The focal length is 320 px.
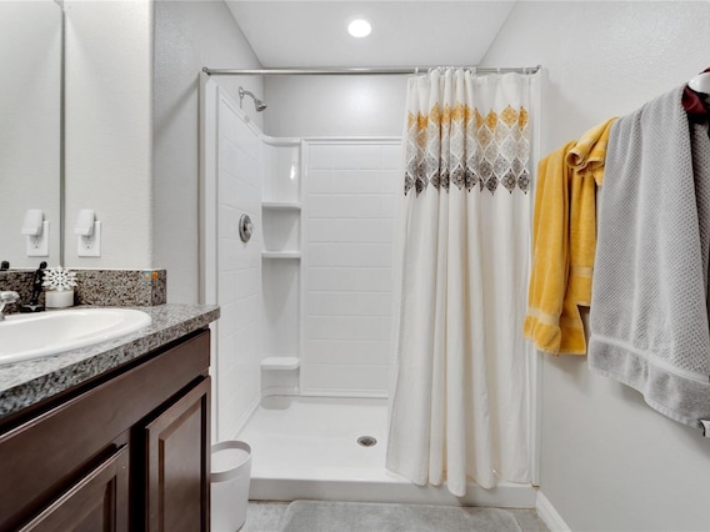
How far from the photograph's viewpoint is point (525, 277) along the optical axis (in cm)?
142

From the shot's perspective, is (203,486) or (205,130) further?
(205,130)

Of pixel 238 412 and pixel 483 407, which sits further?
pixel 238 412

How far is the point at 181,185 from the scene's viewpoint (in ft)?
4.30

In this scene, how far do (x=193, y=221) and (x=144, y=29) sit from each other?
2.24 ft

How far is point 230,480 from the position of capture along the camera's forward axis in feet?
3.95

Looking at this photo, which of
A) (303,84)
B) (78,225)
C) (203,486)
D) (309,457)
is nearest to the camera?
(203,486)

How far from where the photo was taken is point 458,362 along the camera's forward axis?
1.38 metres

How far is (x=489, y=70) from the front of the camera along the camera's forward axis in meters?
1.45

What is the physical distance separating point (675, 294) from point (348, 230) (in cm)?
179

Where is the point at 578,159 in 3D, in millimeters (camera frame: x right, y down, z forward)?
(725, -347, 1041)

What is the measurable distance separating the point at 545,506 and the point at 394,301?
1062mm

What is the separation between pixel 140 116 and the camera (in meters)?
1.10

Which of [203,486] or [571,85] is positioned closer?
[203,486]

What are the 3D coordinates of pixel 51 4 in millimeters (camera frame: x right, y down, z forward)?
(-1022, -883, 1102)

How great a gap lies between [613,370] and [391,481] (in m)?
1.03

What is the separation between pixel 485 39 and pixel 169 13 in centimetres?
171

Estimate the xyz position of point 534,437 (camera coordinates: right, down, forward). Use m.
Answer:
(0.80, 0.76, 1.43)

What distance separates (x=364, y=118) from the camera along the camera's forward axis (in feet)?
7.82

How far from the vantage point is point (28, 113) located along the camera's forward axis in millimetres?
1039

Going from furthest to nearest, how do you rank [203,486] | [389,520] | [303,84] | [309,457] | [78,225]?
[303,84]
[309,457]
[389,520]
[78,225]
[203,486]

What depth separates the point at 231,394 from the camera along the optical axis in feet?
5.80

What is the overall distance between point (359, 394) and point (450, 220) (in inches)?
58.3
